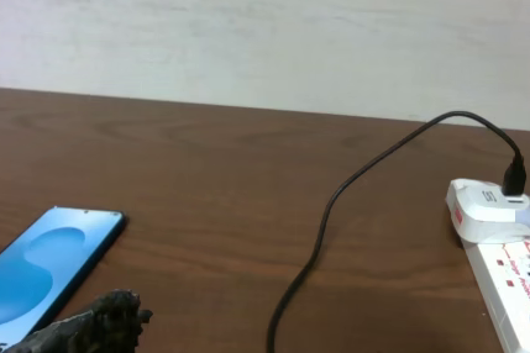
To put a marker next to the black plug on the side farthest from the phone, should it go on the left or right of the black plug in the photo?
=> right
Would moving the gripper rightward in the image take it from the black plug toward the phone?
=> no
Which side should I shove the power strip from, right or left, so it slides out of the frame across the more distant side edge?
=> right
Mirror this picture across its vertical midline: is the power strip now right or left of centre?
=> left
